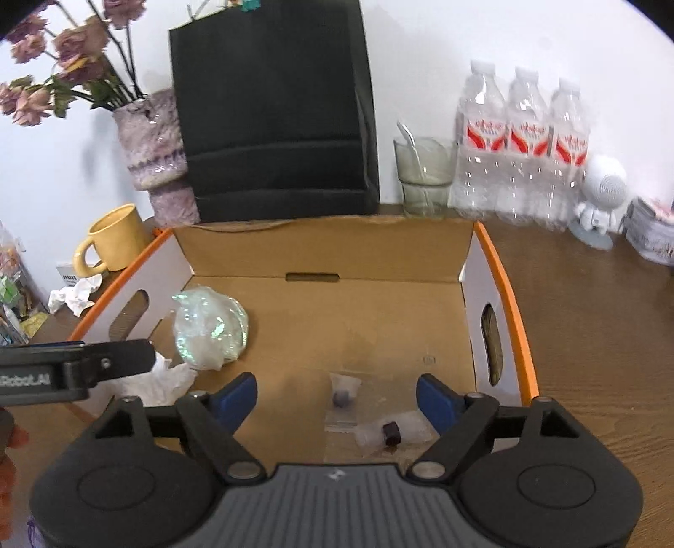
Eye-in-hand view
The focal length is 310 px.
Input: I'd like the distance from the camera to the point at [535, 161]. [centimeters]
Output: About 32.1 centimeters
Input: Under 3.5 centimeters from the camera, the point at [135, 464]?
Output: No
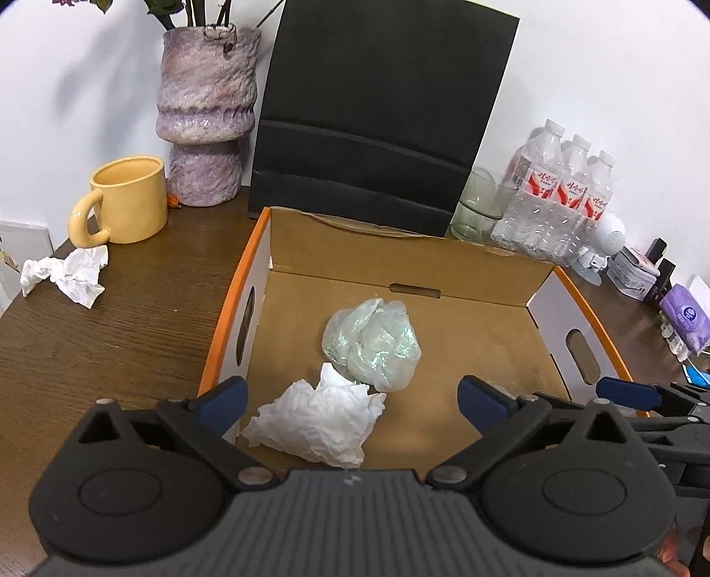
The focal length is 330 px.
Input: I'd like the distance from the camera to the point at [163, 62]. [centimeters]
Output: About 27.0 centimeters
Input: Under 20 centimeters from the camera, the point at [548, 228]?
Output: No
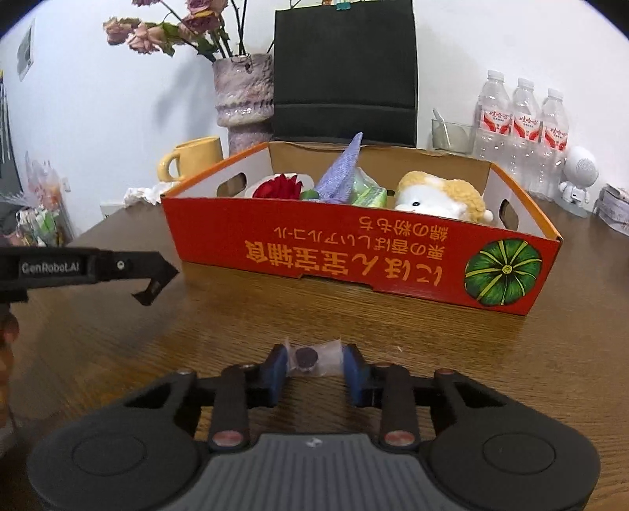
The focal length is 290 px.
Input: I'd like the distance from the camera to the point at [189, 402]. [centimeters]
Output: About 7.5 centimeters
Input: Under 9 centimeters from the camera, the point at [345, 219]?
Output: No
